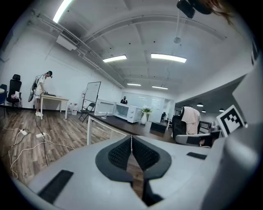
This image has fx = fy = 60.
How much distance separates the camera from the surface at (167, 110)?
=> 511.4 centimeters
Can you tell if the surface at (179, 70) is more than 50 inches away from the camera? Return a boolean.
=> true
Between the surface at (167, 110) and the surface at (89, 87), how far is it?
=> 607.5 centimeters
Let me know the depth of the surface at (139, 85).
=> 542.1 centimeters
